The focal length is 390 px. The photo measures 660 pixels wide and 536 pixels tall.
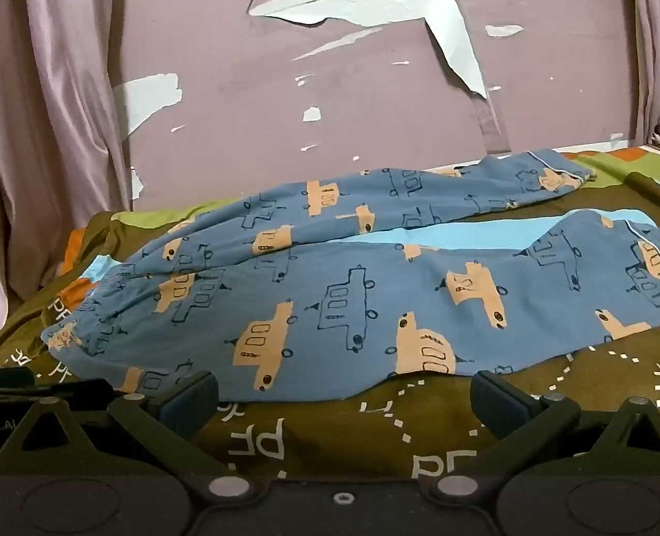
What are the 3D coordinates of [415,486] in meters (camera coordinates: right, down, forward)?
(0.013, 0.034, 0.053)

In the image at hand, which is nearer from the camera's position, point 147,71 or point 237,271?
point 237,271

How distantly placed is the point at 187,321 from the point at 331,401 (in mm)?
168

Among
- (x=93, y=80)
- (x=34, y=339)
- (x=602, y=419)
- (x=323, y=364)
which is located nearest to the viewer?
(x=602, y=419)

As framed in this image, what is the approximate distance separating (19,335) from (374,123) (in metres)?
0.587

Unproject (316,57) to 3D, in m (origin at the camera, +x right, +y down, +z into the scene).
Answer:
(-0.023, -0.320, 0.536)

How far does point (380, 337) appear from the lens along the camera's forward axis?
28.2 cm

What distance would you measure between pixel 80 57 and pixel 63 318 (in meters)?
0.395

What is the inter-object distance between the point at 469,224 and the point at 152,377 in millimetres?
343

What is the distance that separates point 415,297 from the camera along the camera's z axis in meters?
0.309

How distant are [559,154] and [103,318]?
2.068 ft

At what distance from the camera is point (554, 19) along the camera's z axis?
0.480 metres

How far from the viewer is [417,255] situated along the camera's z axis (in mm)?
356

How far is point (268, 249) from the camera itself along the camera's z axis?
16.24 inches

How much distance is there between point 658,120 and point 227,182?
2.614ft

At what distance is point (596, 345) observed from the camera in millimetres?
225

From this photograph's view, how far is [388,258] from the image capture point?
14.41 inches

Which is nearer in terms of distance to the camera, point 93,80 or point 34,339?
point 34,339

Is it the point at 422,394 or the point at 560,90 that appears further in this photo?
the point at 560,90

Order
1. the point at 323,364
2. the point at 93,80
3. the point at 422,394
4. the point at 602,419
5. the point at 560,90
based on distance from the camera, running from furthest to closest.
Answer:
1. the point at 560,90
2. the point at 93,80
3. the point at 323,364
4. the point at 422,394
5. the point at 602,419

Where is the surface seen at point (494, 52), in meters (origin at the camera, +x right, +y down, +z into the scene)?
(0.258, -0.349, 0.520)

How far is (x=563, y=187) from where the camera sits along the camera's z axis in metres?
0.420

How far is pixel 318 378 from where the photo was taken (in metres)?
0.262
